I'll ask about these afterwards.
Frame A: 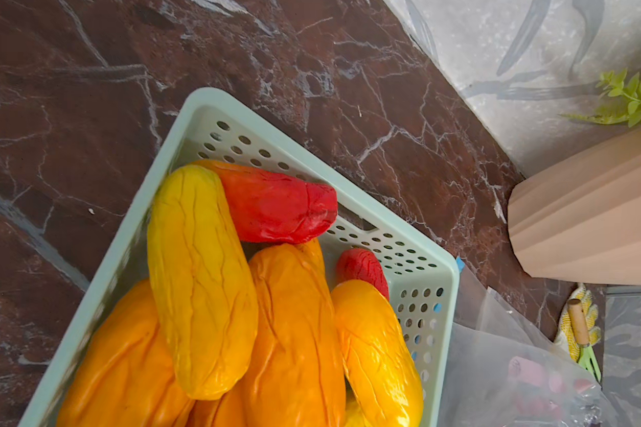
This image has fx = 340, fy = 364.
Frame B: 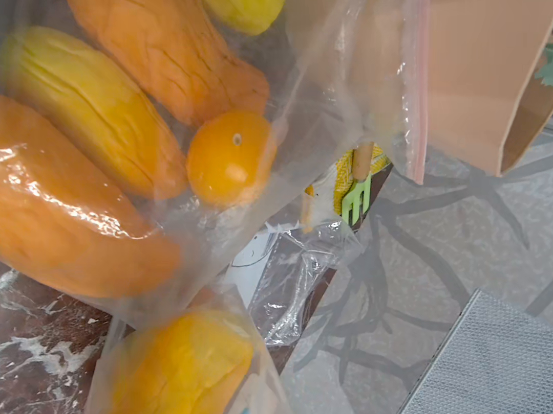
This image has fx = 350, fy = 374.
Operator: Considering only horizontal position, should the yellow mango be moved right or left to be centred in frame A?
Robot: Right.
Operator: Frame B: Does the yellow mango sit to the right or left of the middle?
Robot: Left.
